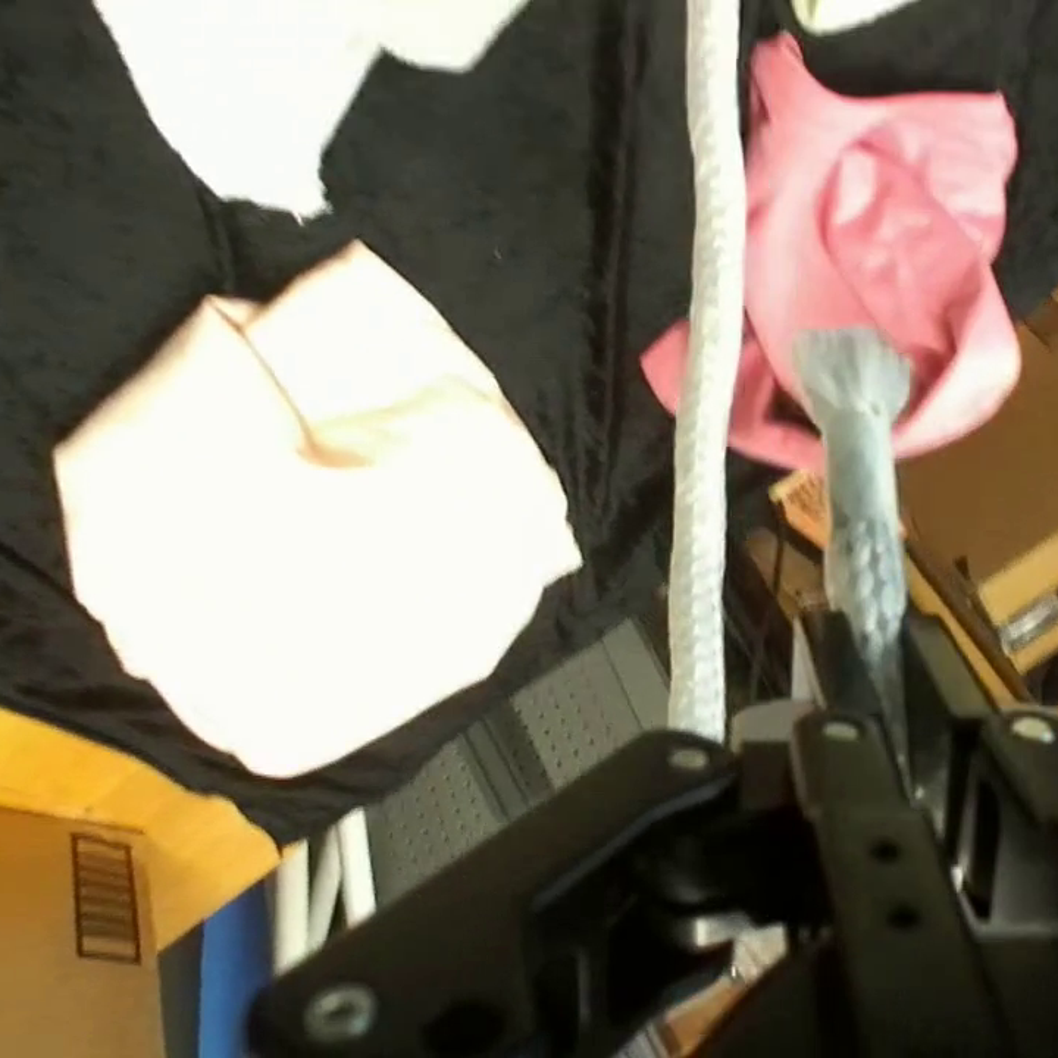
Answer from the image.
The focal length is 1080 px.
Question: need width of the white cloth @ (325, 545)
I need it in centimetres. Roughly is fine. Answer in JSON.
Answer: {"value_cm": 21}

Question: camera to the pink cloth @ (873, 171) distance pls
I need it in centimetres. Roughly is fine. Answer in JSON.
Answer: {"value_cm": 48}

